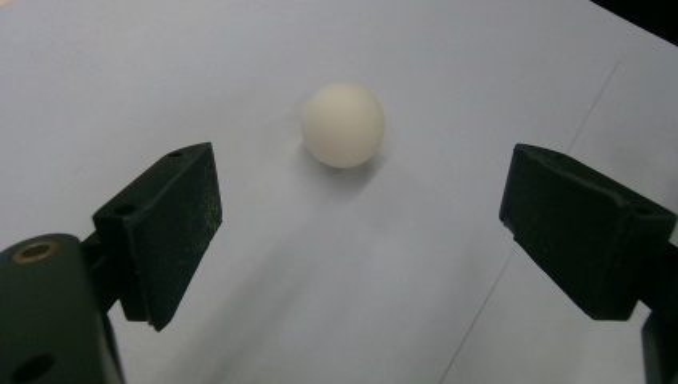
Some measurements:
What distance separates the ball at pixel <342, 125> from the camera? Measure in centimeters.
15 centimeters

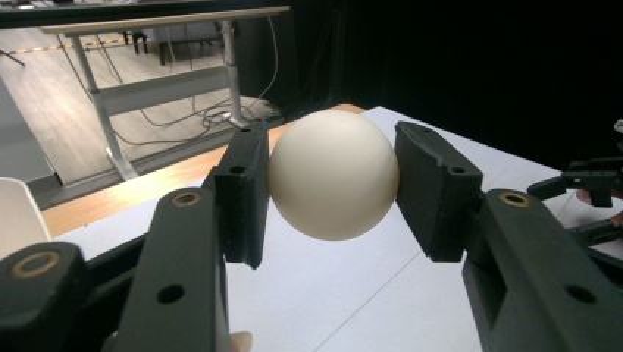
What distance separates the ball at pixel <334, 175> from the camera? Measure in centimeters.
10 centimeters

